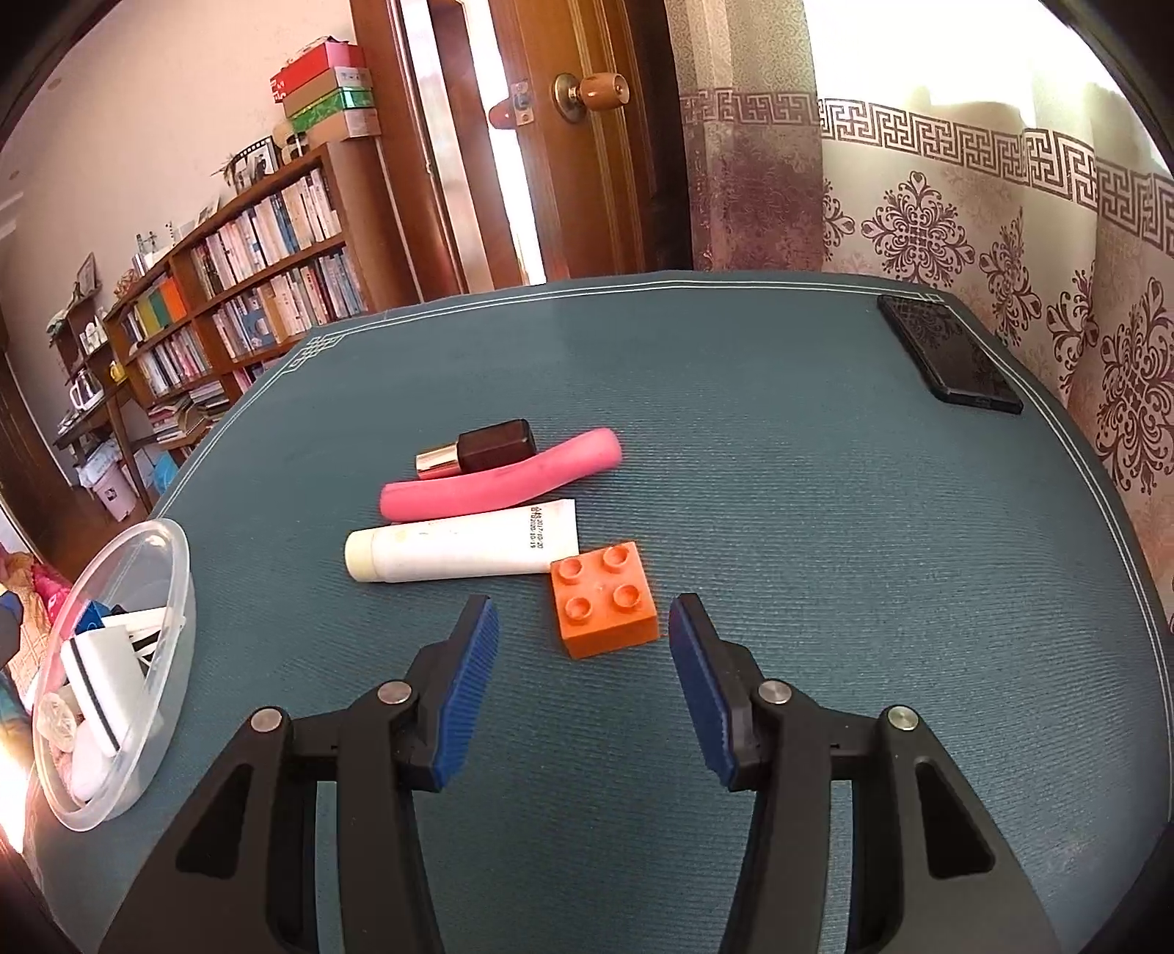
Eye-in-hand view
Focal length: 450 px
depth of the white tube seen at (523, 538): 17.0 centimeters
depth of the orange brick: 13.8 centimeters
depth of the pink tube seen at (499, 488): 18.1 centimeters
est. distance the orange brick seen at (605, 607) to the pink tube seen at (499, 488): 7.0 centimeters
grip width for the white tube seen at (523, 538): 2.4 centimeters
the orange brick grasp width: 3.0 centimeters
